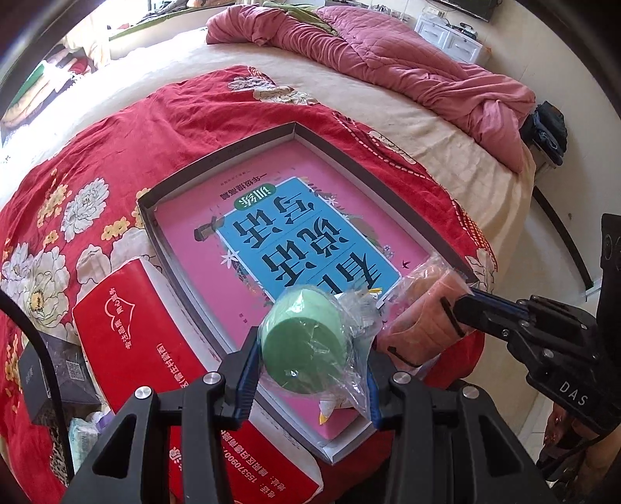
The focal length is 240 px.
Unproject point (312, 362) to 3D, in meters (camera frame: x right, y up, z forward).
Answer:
(0.002, -0.038, 0.096)

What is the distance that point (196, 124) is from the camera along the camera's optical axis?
29.4 cm

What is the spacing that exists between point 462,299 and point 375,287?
0.332 ft

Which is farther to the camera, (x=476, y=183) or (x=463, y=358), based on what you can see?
(x=476, y=183)

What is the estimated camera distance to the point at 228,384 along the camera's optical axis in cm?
7.4

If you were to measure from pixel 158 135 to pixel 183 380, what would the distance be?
1.249 feet

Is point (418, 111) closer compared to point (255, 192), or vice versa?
point (255, 192)

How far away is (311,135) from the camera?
0.889ft

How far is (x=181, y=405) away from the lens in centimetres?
6.4

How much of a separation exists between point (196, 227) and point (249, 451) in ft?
0.677

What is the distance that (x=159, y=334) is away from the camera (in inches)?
4.21

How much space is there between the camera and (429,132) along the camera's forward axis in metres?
0.378

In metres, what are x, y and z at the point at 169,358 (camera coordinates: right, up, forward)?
(-0.072, -0.045, 0.103)

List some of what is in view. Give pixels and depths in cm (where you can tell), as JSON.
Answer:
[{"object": "pink pack", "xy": [423, 306], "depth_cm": 14.3}, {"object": "shallow box", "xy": [217, 163], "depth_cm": 24.7}, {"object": "pink quilt", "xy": [408, 58]}, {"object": "green sponge roll", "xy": [305, 343], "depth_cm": 9.5}, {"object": "red tissue pack", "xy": [144, 333], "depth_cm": 10.4}, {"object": "red floral cloth", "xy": [117, 155]}]

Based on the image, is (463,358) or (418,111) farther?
(418,111)

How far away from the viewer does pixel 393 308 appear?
212mm

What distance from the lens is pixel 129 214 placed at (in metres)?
0.223

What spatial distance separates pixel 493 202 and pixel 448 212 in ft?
0.522
